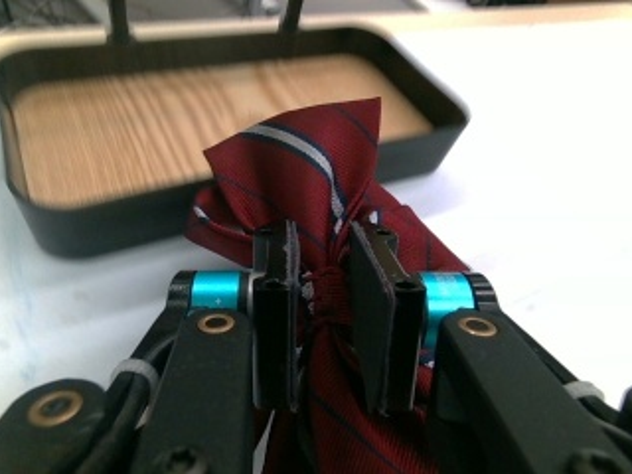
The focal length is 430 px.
- the tray at (107, 226) distance from lens: 14.2 centimetres
- the spot at (216, 79) camera distance: 22.2 centimetres
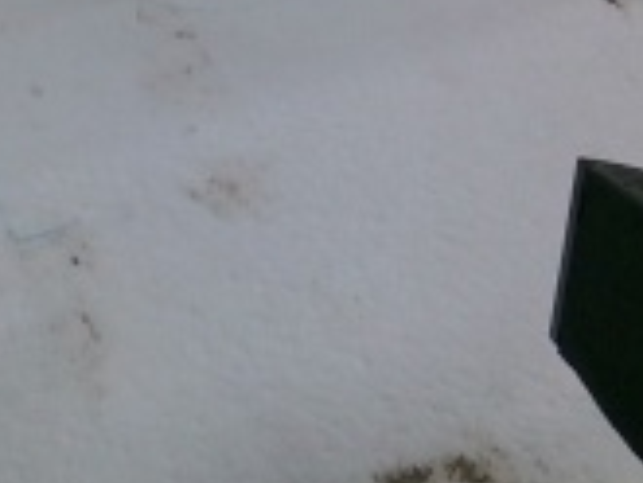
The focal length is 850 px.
- the spot at (461, 60) distance from lens: 21.3 centimetres
- the spot at (216, 64) camera distance: 20.2 centimetres
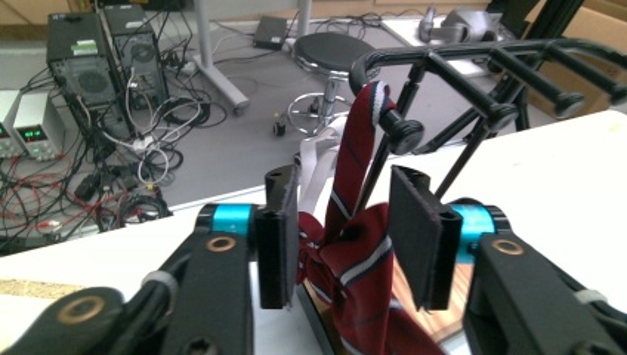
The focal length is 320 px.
- the spot at (408, 102) distance from lens: 17.0 centimetres
- the spot at (596, 133) camera distance: 52.5 centimetres
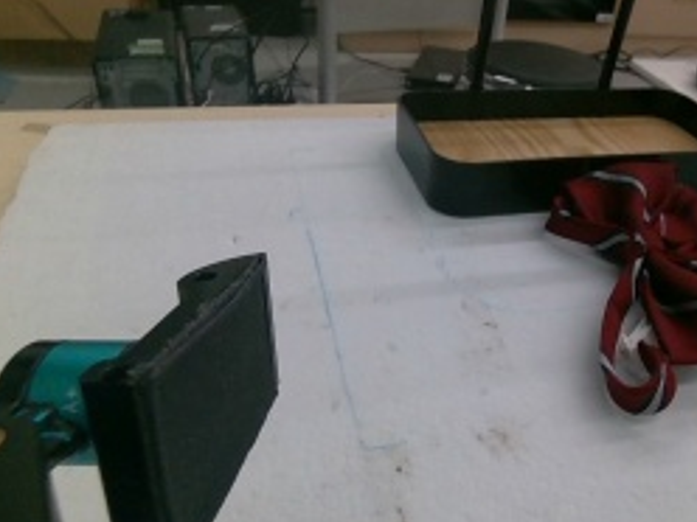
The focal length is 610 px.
- the tray at (583, 169) distance from lens: 29.6 centimetres
- the spot at (226, 147) camera distance: 36.1 centimetres
